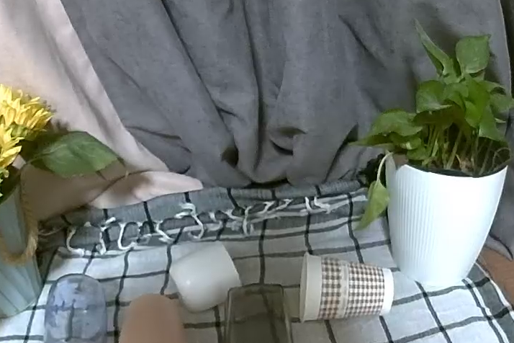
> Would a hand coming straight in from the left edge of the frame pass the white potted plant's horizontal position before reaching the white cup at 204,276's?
no
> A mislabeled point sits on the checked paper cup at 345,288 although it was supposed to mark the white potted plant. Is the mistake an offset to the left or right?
left
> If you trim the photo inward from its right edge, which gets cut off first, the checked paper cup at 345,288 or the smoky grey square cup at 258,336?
the checked paper cup
